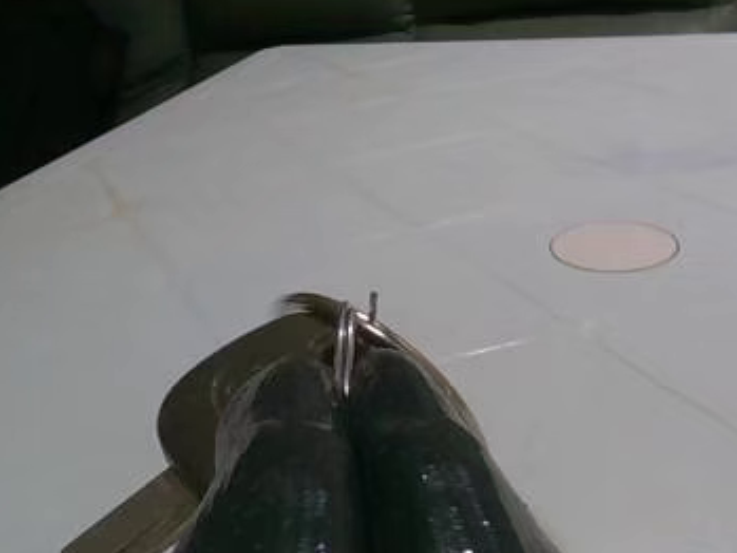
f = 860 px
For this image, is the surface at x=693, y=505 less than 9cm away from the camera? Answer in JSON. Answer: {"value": false}
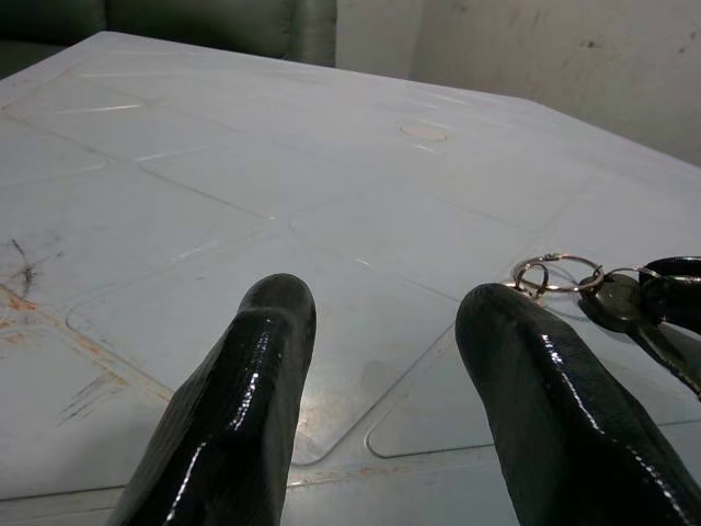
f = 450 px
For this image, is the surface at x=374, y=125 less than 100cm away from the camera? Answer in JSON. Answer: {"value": true}
